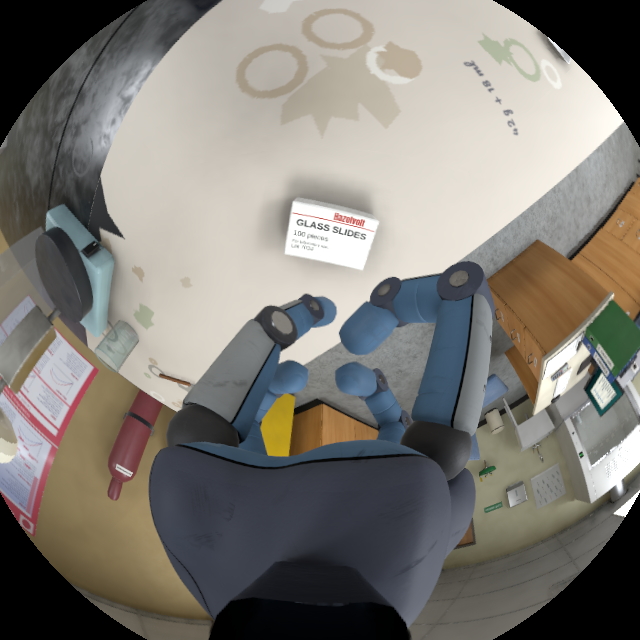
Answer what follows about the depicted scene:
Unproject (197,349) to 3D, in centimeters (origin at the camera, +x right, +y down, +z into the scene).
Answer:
(-24.3, 5.9, 38.6)

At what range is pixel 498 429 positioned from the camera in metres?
2.220

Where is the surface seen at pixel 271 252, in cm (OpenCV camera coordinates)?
(-6.1, -8.5, 26.4)

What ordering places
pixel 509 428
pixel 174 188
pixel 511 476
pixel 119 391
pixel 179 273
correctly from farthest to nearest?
pixel 509 428, pixel 511 476, pixel 119 391, pixel 179 273, pixel 174 188

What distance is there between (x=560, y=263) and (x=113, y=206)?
1.939m

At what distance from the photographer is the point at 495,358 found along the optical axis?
5.703 feet

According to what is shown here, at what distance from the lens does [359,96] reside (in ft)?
0.462

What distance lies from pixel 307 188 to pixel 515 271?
1.579m

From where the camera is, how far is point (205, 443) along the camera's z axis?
3.6 cm

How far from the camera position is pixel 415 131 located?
0.160 m

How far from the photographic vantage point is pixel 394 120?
15.6cm

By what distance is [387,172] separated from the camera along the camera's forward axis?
19.6 centimetres

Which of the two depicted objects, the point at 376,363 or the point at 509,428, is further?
the point at 509,428

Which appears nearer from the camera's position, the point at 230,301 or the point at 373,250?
the point at 373,250

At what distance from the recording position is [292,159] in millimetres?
192

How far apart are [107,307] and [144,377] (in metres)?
0.268

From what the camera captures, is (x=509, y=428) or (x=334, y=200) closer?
(x=334, y=200)

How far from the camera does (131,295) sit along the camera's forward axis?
30.7 cm

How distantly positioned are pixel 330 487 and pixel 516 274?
66.07 inches

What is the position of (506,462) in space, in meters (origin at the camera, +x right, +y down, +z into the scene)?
(2.863, 2.188, 1.967)

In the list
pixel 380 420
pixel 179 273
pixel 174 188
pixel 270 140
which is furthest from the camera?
pixel 179 273

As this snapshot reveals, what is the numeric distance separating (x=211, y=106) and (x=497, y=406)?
13.355 ft

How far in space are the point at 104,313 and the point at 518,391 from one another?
13.594 feet
